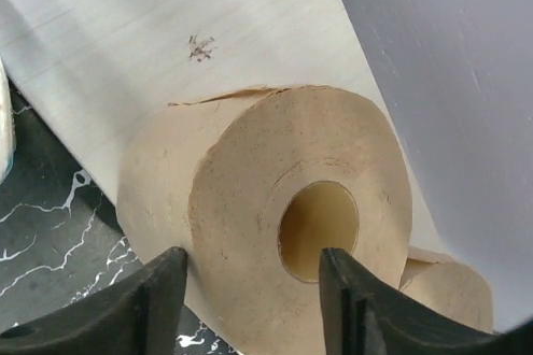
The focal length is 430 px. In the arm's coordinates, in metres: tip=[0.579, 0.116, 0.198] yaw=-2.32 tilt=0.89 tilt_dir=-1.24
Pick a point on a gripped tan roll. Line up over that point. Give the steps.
Gripped tan roll: pixel (254, 180)
Going straight down, the gripper lands at: (249, 254)
Gap right in the image ≈ 0.001 m
Gap up in the image ≈ 0.027 m
Image right, in the arm's axes = (cos(yaw), sin(yaw)) = (cos(-2.32), sin(-2.32)) = (-0.681, -0.732)
Image up, in the arm's axes = (-sin(yaw), cos(yaw)) = (0.732, -0.681)
Move = gap right × image right + gap up × image up = 0.001 × (-0.681, -0.732) + 0.027 × (0.732, -0.681) = (0.019, -0.019) m
Target = tip + move = (0.579, 0.116) + (0.019, -0.019) = (0.598, 0.097) m
Distance to move = √(0.019² + (-0.019)²) = 0.027 m
Lined up to begin with (within 0.02 m)? 0.027 ≥ 0.02, so no
